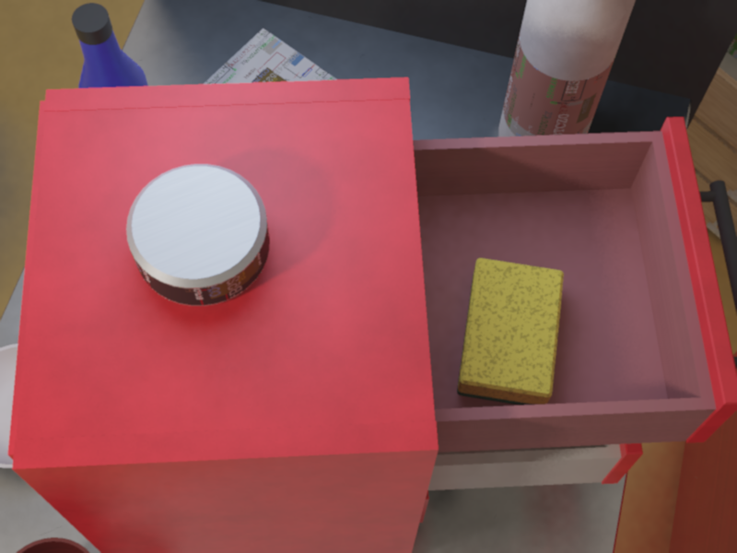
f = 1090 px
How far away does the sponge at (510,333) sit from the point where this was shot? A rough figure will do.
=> 747 mm
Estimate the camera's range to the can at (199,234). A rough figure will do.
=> 653 mm
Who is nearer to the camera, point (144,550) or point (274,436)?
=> Point (274,436)
